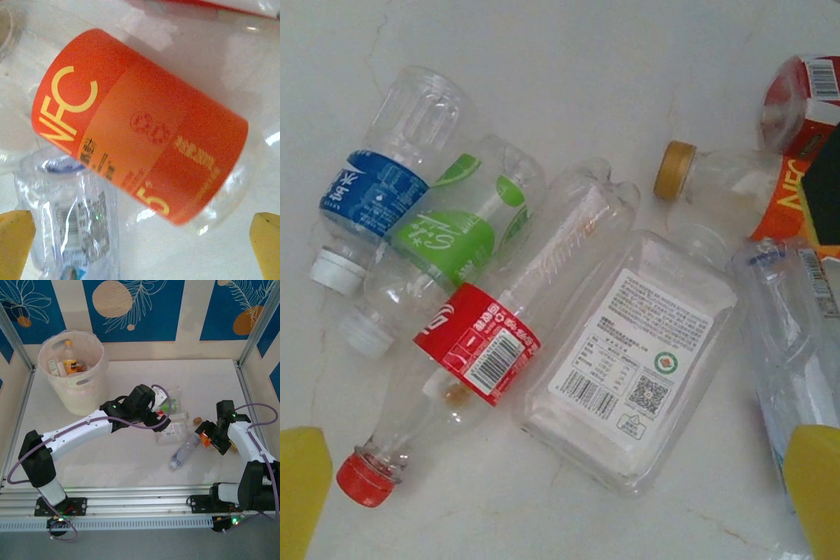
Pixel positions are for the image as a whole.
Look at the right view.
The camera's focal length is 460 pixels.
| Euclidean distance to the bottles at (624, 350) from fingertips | 167 millimetres |
